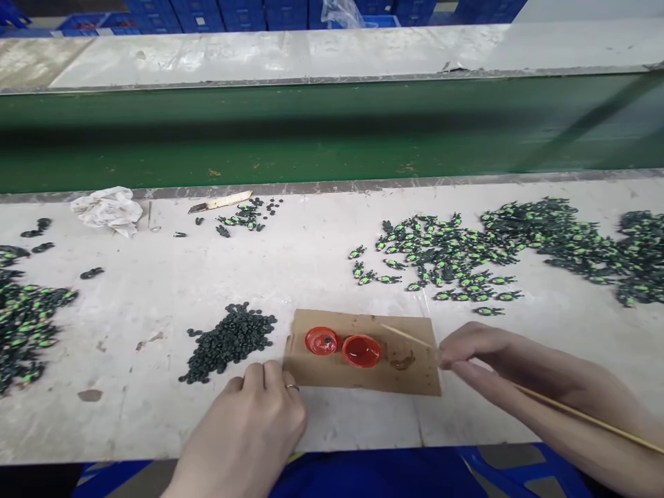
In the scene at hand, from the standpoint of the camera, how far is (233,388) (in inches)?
6.26

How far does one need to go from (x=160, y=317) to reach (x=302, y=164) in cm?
38.1

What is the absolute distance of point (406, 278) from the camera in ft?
0.982

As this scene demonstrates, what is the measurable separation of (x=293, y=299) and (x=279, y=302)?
19mm

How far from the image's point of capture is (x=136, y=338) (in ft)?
0.729

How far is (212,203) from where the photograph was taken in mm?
314

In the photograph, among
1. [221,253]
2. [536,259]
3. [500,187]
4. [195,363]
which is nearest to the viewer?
[195,363]

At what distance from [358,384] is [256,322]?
140mm

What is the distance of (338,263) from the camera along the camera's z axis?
0.982ft

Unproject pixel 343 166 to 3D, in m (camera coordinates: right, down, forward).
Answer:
(0.017, -0.199, 0.398)

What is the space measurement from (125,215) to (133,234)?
42mm

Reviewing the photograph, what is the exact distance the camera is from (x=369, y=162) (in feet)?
1.350

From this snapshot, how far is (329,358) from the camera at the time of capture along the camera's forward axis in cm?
24.2

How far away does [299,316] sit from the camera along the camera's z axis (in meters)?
0.259

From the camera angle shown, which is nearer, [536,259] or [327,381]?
[327,381]

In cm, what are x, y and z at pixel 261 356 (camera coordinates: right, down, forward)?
(-8.3, 16.3, 23.7)

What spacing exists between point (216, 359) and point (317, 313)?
0.131 metres

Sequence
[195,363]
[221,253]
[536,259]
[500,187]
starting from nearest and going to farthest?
[195,363], [221,253], [536,259], [500,187]

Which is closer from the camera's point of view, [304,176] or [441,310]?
[441,310]

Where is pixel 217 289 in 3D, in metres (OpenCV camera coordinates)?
(-0.152, 0.071, 0.264)

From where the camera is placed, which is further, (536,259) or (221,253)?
(536,259)

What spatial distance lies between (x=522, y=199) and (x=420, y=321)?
1.030ft

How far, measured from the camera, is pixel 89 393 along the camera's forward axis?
7.69 inches
